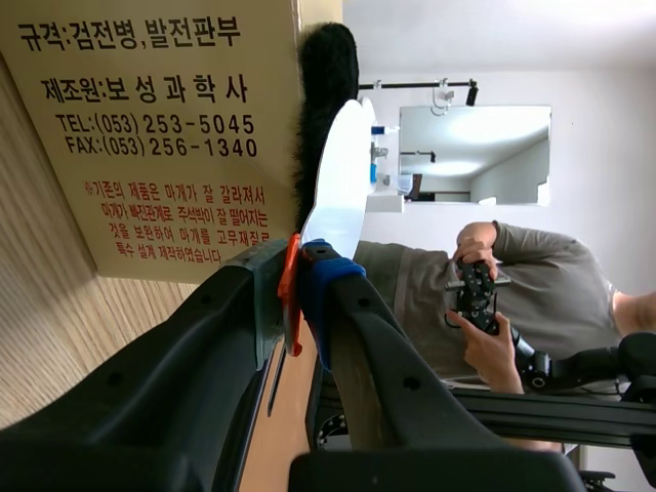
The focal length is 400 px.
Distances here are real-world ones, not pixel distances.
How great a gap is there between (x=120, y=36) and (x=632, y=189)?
103.30 inches

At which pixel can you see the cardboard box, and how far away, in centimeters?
[154,132], 13.4 centimeters

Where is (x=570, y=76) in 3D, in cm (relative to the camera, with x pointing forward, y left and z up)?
(215.7, -128.8, 91.2)

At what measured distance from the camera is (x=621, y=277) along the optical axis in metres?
2.16

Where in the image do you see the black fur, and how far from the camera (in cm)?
(325,113), 12.5 cm

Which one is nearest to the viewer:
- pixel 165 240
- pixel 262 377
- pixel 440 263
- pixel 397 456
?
pixel 397 456

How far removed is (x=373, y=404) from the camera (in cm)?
6.4

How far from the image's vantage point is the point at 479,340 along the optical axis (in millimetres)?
748

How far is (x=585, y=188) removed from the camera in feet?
7.13

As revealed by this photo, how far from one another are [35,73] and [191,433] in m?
0.13

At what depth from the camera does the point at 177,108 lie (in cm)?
12.8

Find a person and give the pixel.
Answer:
(492,297)

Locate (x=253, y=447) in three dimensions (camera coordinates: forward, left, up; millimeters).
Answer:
(389, 79, -199)

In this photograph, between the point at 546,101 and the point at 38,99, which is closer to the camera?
the point at 38,99

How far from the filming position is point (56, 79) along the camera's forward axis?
12.9 centimetres

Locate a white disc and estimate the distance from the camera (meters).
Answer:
[338, 186], 0.145 meters

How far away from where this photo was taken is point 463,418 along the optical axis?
0.06m

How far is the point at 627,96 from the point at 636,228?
0.70 metres

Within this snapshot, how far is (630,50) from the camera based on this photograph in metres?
1.94

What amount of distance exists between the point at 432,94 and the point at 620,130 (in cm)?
102.4

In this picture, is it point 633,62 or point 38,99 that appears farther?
point 633,62
